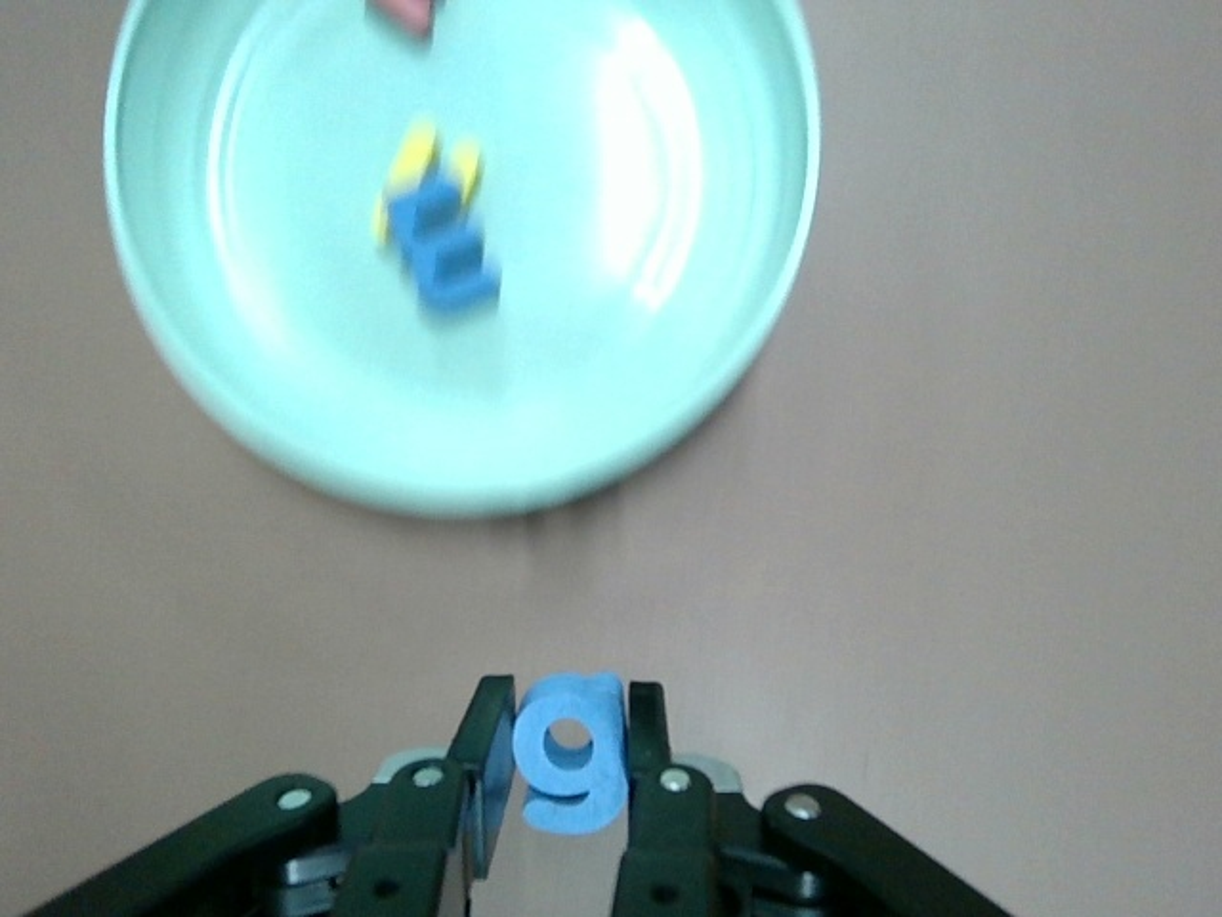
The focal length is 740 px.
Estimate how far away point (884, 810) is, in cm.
23.2
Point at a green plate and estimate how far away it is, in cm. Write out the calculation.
Pixel: (646, 128)
Edges: (119, 257), (799, 257)
Size in pixels = 799 - 119 = 680 px
True size: about 18.8 cm
Depth = focal length * true size / size in pixels = 740 * 18.8 / 680 = 20.5 cm
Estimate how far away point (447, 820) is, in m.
0.108
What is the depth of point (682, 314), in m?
0.223
